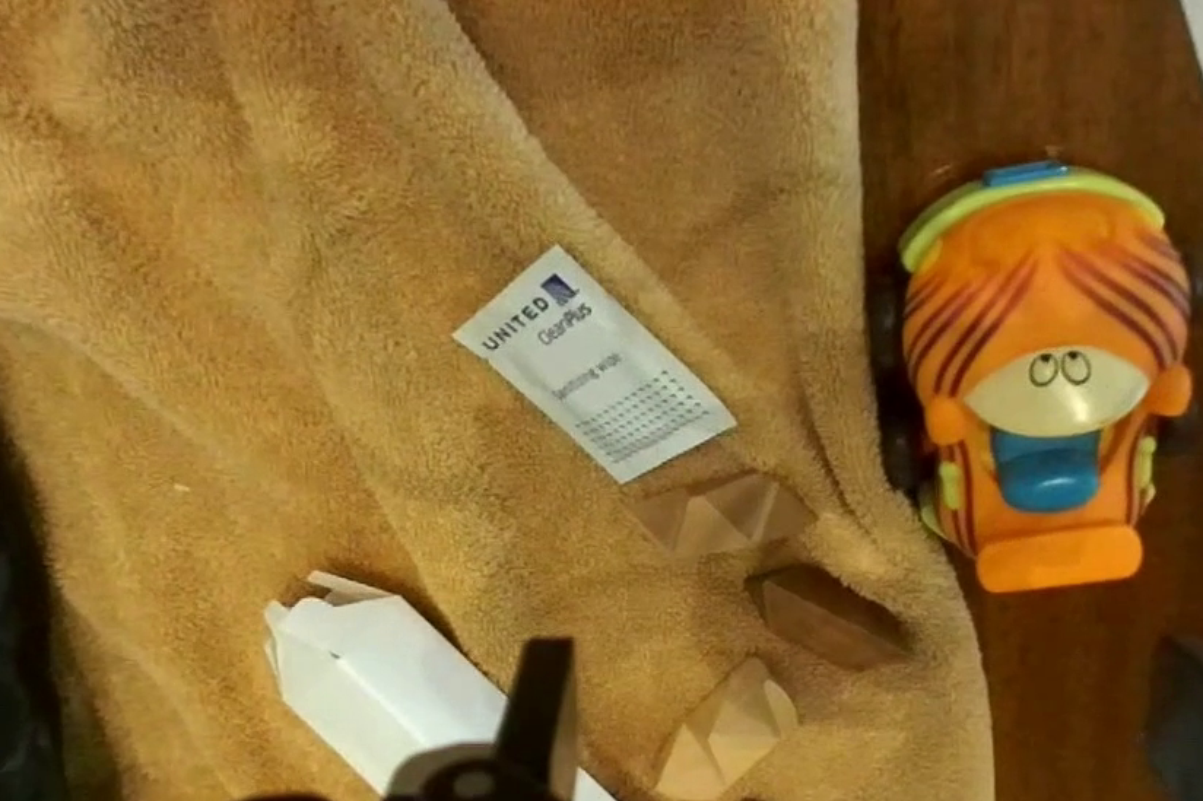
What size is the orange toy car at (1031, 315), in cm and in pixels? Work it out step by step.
Actual span ~ 12.4 cm
Edge pixels: (1018, 166), (1057, 586)
Span in the image = sqrt((1057 - 1018)**2 + (586 - 166)**2) = 422 px
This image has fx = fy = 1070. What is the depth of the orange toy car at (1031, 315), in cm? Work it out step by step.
Depth = focal length * actual span / span in the image = 1070 * 12.4 / 422 = 31.4 cm
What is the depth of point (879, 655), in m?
0.387
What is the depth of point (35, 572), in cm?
41.0
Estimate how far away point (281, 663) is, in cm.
39.0
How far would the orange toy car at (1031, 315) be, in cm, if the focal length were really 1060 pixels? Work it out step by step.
Depth = focal length * actual span / span in the image = 1060 * 12.4 / 422 = 31.1 cm
